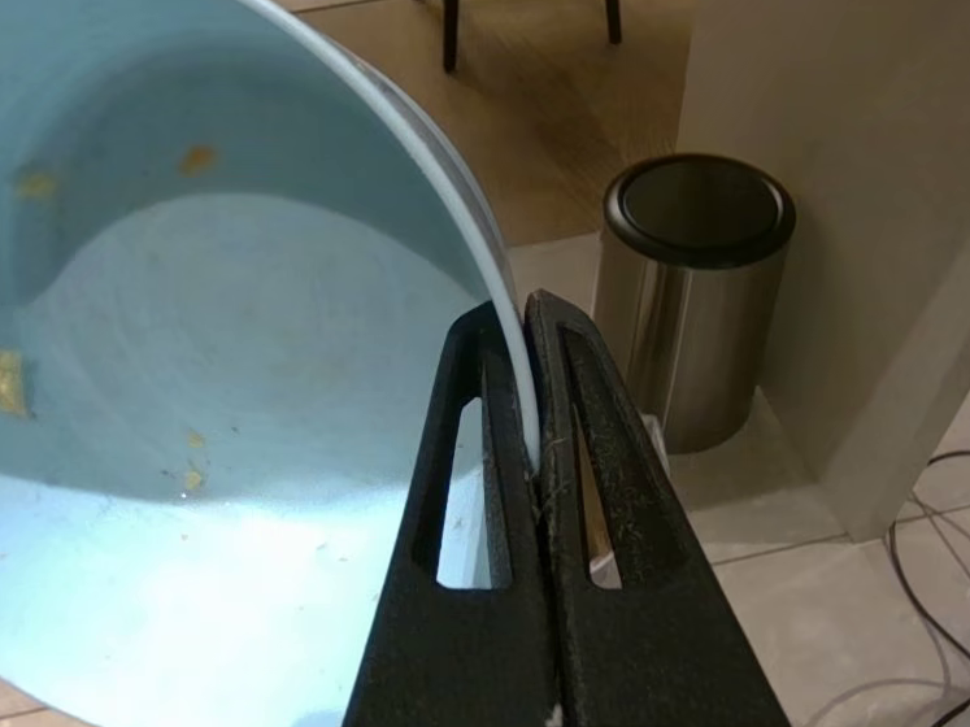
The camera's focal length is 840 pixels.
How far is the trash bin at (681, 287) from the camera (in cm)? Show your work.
Real size ~ 31.5 cm
Edge pixels: (651, 414), (713, 156)
Size in pixels = sqrt((713 - 651)**2 + (414 - 156)**2) = 265 px
Depth = focal length * real size / size in pixels = 840 * 31.5 / 265 = 99.8 cm
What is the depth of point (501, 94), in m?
1.766
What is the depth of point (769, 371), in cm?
109.5
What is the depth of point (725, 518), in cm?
100.6
